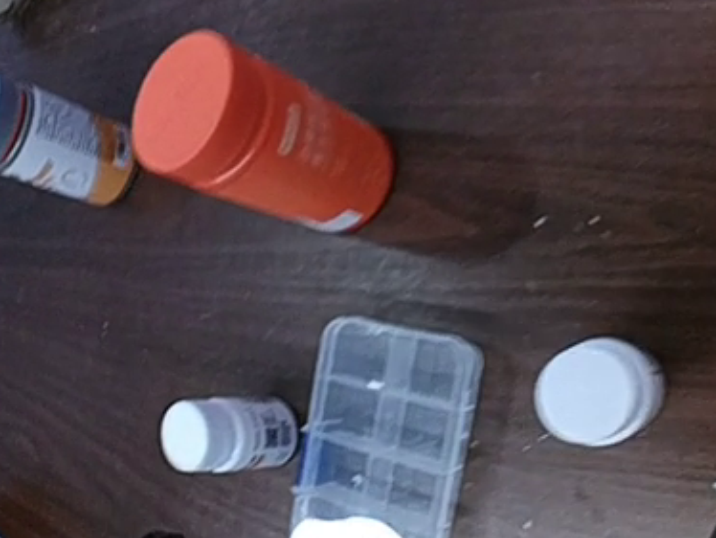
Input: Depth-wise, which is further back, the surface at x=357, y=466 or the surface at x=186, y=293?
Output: The surface at x=186, y=293
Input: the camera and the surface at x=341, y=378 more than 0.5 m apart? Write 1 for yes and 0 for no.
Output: 0
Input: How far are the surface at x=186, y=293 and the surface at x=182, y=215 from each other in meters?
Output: Approximately 0.05 m
